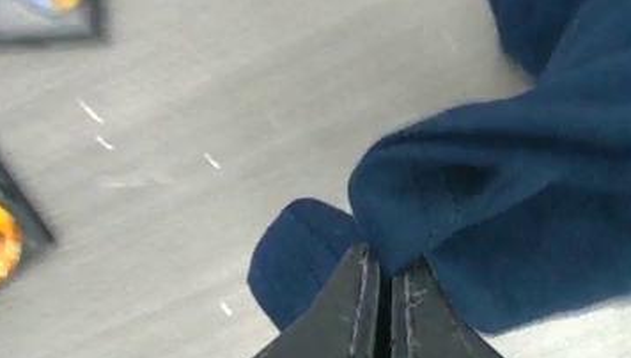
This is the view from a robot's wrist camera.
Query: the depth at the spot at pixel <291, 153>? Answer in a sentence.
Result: The estimated depth of the spot at pixel <291, 153> from the camera is 37.5 cm.
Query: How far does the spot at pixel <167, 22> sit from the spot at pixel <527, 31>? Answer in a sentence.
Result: The vector from the spot at pixel <527, 31> to the spot at pixel <167, 22> has a length of 17.4 cm.
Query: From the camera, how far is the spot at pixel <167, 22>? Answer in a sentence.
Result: The spot at pixel <167, 22> sits 38.4 cm from the camera.
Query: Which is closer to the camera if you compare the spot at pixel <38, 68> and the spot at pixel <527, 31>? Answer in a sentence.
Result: Looking at the spot at pixel <38, 68> and the spot at pixel <527, 31>, the camera sits closer to the spot at pixel <527, 31>.
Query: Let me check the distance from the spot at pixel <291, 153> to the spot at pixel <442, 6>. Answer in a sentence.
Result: Measured in 3D, the distance from the spot at pixel <291, 153> to the spot at pixel <442, 6> is 10.1 cm.
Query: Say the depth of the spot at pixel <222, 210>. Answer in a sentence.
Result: The spot at pixel <222, 210> appears at a camera distance of 38.3 cm.
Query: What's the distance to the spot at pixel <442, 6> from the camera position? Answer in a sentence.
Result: Looking through the camera, the spot at pixel <442, 6> is about 35.7 cm away.
